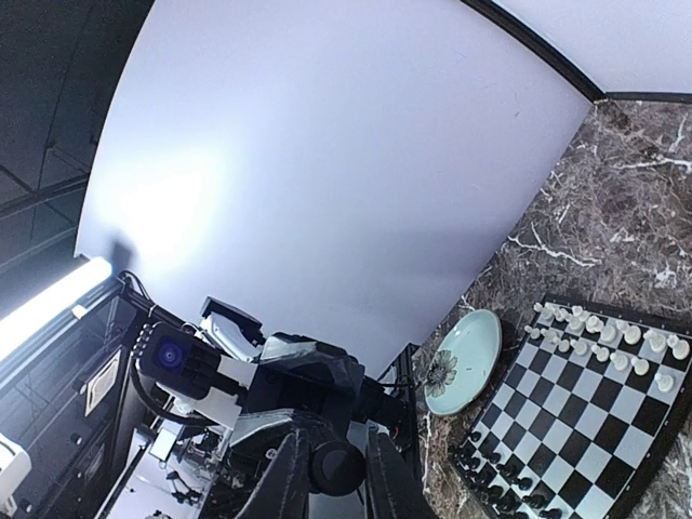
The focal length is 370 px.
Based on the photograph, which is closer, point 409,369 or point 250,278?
point 409,369

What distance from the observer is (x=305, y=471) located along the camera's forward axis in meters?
0.079

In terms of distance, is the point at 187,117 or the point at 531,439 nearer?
the point at 531,439

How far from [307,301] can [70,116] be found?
10.762ft

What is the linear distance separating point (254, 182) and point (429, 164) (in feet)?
1.211

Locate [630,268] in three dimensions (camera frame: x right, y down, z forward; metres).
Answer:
(0.360, 0.010, 0.354)

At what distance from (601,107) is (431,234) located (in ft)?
1.472

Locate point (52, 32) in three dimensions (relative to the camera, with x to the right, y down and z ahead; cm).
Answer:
(-223.6, -179.2, 193.9)

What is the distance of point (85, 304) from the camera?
0.737 meters

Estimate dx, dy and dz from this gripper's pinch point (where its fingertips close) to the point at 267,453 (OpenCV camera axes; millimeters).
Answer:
(-40, 60, 100)

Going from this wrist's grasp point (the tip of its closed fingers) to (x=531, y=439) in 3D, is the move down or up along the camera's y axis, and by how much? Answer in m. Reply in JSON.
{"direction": "down", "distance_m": 0.156}

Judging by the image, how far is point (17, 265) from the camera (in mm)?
2727

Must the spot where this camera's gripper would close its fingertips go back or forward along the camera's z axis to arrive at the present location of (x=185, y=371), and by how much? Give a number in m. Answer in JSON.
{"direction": "forward", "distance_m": 0.117}

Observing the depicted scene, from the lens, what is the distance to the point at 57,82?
2284mm

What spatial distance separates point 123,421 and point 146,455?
8.311ft

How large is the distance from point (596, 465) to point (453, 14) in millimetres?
769

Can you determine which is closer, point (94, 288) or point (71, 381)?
point (94, 288)

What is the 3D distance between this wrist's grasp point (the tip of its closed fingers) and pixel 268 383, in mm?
129

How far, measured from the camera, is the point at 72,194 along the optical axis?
3119mm

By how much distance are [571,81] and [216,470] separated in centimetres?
379.5

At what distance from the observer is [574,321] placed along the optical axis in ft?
1.264

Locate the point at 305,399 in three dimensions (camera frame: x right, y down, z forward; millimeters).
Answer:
(-19, 84, 214)

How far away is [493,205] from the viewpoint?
2.416 ft

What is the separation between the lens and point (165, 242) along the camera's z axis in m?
0.849

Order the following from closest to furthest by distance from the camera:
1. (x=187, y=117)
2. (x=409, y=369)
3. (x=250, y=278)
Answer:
(x=187, y=117) < (x=409, y=369) < (x=250, y=278)

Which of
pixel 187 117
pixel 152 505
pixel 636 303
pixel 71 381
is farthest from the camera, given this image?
pixel 71 381

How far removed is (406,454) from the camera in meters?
0.609
